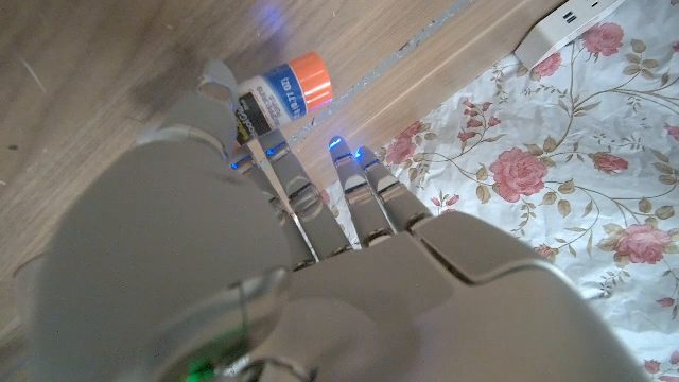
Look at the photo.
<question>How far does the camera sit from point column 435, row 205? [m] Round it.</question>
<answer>0.44 metres</answer>
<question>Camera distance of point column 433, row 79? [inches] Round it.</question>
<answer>13 inches</answer>
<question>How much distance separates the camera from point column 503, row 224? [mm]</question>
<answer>394 millimetres</answer>
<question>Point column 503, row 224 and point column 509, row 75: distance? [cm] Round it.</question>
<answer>26 centimetres</answer>
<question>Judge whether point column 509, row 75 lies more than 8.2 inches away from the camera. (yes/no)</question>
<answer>yes</answer>
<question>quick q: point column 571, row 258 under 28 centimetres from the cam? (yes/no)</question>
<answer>no</answer>
